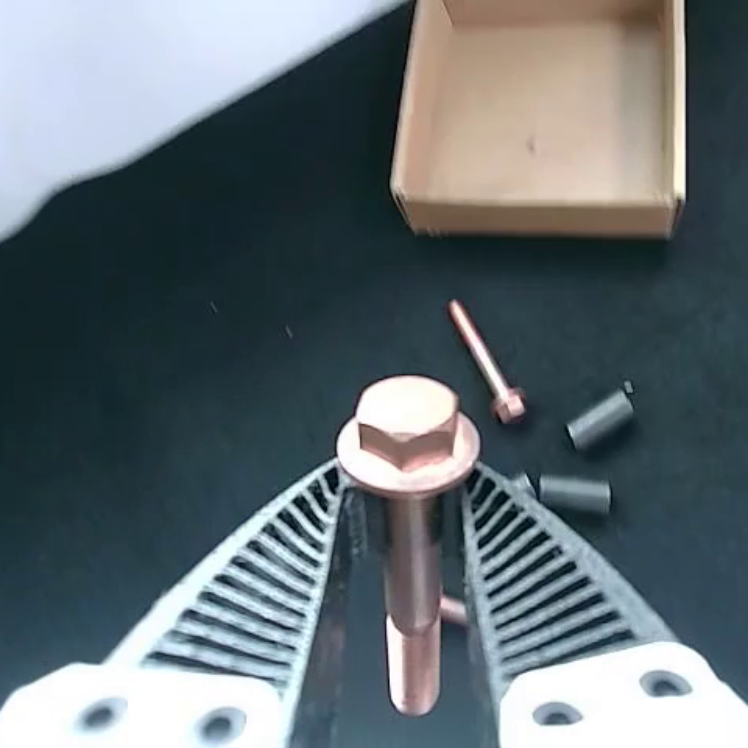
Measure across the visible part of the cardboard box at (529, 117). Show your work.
True span ≈ 16.7 cm
Edges: (399, 117), (684, 117)
Span in the image = 684 − 399 = 285 px
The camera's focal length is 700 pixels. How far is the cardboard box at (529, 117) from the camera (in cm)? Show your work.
Distance from the camera = focal length × true span ÷ span in the image = 700 × 16.7 ÷ 285 = 41.0 cm
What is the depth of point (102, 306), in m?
0.44
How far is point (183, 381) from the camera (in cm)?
42.0
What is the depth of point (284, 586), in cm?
9.8
